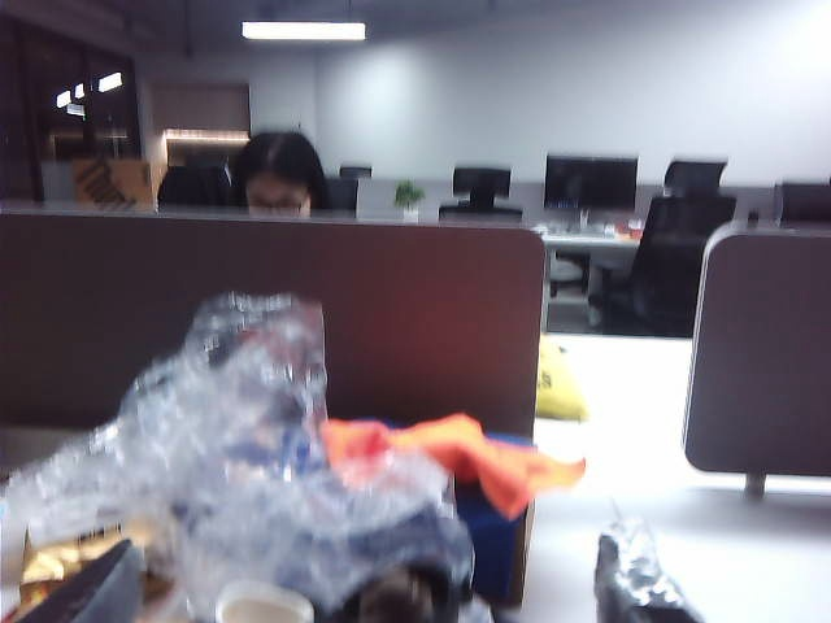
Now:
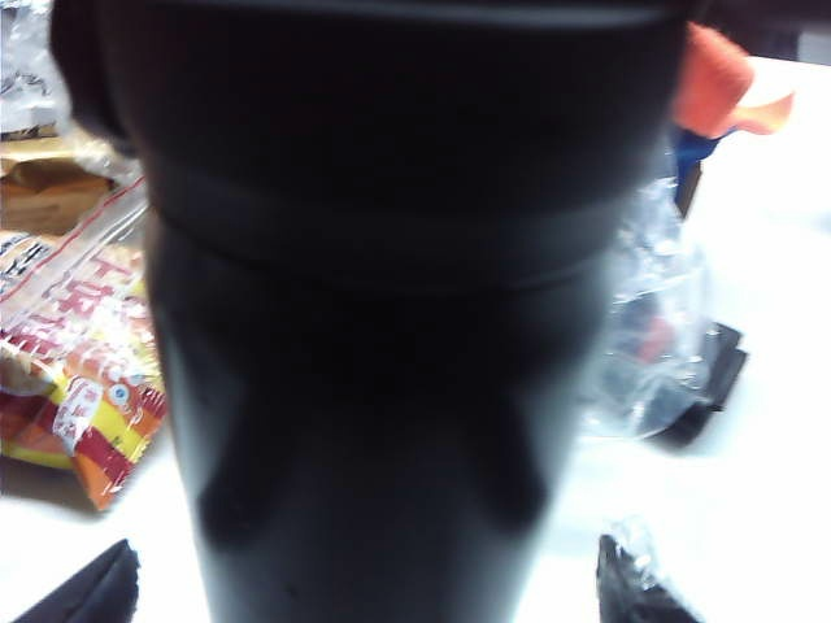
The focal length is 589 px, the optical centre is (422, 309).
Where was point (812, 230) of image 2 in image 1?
[648, 521]
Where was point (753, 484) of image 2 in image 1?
out of view
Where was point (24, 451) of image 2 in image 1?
out of view
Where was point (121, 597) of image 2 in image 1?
on the gripper
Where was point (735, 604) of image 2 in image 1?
out of view
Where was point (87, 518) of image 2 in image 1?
out of view
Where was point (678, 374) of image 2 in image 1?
out of view
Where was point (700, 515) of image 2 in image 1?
out of view
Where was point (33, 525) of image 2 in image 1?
out of view
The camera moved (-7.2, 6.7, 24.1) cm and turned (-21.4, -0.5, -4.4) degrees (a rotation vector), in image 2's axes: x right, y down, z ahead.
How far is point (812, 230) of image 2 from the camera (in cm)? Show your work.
Match in image 1: (648, 521)
Lens distortion: small
Corrected for the turn = (648, 521) rotated by (21.4, 0.5, 4.4) degrees = (632, 309)
Parallax in x = 632 - 812 = -180 px
Pixels from centre = 632 - 422 = 210 px
Depth = (focal length * move right - pixels from centre * move ahead) / parallax = (589 * (-7.2) - 210 * 24.1) / (-180) = (-4240.8 - 5061) / (-180) = -9301.8 / (-180) = 51.7 cm
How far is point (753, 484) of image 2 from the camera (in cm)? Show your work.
Match in image 1: out of view, so can't triangulate
Depth by eye ~ 27.0 cm
